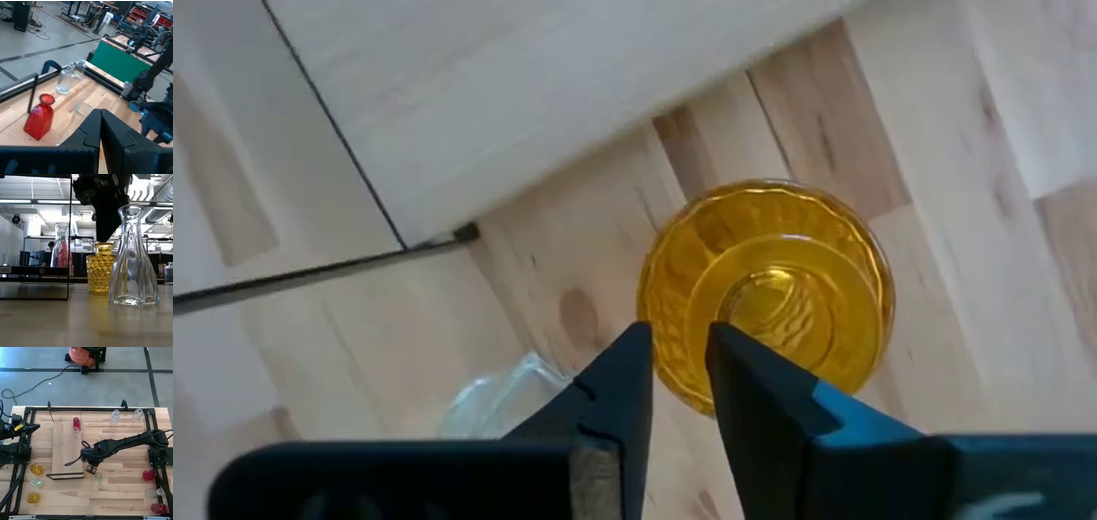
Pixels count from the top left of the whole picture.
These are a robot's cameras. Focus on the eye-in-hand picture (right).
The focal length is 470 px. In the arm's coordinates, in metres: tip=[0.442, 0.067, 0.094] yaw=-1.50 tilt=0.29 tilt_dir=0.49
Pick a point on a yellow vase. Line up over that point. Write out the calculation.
Yellow vase: at (769, 301)
Going straight down, the gripper lands at: (690, 330)
Offset right in the picture: about 0.020 m
Offset up in the picture: about 0.009 m
Picture right, in the arm's axes = (cos(yaw), sin(yaw)) = (cos(-1.50), sin(-1.50)) = (0.071, -0.997)
Picture up, in the arm's axes = (-sin(yaw), cos(yaw)) = (0.997, 0.071)
Move = offset right * picture right + offset up * picture up = 0.020 * (0.071, -0.997) + 0.009 * (0.997, 0.071) = (0.010, -0.019) m
Target = tip + move = (0.442, 0.067) + (0.010, -0.019) = (0.452, 0.048) m
Length of the move = sqrt(0.010^2 + (-0.019)^2) = 0.021 m
Lined up before moving (within 0.02 m)? 0.021 >= 0.02, so no
